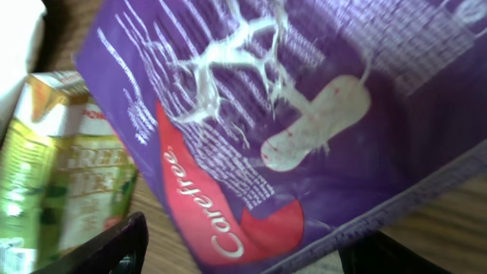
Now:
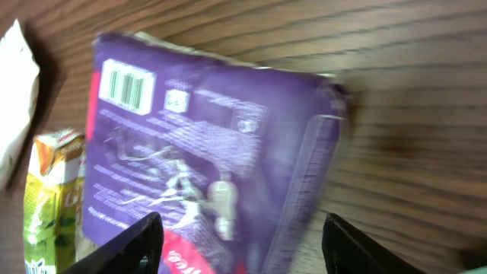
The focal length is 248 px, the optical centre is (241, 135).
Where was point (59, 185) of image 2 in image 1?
[54, 138]
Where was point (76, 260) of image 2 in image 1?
[63, 245]
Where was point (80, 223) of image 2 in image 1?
[72, 197]
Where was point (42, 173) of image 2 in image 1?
[34, 120]
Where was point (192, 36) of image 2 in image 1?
out of view
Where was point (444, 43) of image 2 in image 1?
out of view
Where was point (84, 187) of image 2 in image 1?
[84, 148]
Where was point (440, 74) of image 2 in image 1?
out of view
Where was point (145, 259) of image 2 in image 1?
on the gripper
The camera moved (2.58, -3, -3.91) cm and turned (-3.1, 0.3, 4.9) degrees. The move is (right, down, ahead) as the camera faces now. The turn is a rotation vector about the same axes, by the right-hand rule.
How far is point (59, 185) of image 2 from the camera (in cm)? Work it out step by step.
Match in image 1: (54, 138)
Lens distortion: small
With the camera's turn undone = (54, 138) rotated by (3.1, -0.3, -4.9) degrees = (53, 141)
Parallax in y = 141 − 185 = -44 px
Pixels from centre = 141 − 135 = 6 px
Depth = (focal length × move down − pixels from centre × move ahead) ÷ parallax = (248 × (-3) − 6 × (-3.91)) ÷ (-44) = (-744 − (-23.46)) ÷ (-44) = -720.54 ÷ (-44) = 16.4 cm
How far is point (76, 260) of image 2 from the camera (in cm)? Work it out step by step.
Match in image 1: (63, 245)
Lens distortion: small
With the camera's turn undone = (63, 245) rotated by (3.1, -0.3, -4.9) degrees = (75, 244)
Parallax in y = 244 − 260 = -16 px
Pixels from centre = 244 − 135 = 109 px
Depth = (focal length × move down − pixels from centre × move ahead) ÷ parallax = (248 × (-3) − 109 × (-3.91)) ÷ (-16) = (-744 − (-426.19)) ÷ (-16) = -317.81 ÷ (-16) = 19.9 cm
